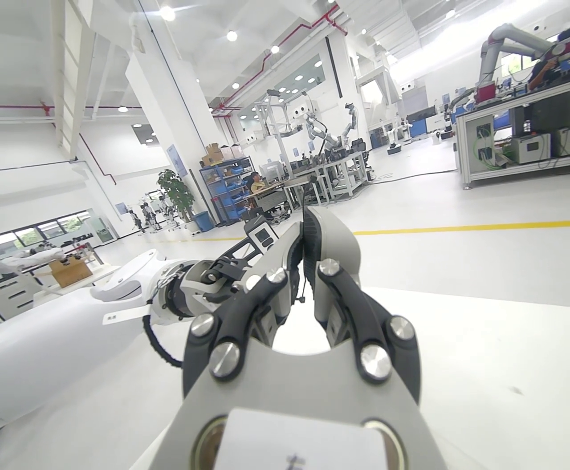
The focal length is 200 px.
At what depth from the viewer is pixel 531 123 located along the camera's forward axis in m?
2.331

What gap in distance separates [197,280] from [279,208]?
4268 millimetres

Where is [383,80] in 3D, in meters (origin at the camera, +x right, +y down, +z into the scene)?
(2.390, -4.110, 5.837)

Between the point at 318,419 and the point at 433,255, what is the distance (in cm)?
205.2

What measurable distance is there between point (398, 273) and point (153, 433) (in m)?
1.902

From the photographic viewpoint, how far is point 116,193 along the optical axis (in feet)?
20.849

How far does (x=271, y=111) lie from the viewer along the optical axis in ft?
13.275

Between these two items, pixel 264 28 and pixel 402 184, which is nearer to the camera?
pixel 402 184

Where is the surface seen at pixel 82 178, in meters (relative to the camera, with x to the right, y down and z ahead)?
(-6.766, -1.273, 6.102)

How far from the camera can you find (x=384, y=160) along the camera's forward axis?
230.83 inches

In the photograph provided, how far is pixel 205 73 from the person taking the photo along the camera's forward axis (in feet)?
19.214

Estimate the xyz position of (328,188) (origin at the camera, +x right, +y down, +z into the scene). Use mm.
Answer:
(550, -659, 4110)

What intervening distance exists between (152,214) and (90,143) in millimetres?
2861

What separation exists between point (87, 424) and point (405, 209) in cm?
353.7

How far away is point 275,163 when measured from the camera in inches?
178.02

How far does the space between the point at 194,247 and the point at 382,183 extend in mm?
4244

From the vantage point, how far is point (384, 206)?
122.50 inches

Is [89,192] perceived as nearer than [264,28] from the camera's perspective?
No

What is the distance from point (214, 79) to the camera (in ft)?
19.845

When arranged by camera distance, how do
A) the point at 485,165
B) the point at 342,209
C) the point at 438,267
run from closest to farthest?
the point at 438,267, the point at 485,165, the point at 342,209

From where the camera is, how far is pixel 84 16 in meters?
3.736

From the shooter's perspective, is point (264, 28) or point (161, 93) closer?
point (161, 93)

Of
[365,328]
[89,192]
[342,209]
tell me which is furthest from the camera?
[89,192]
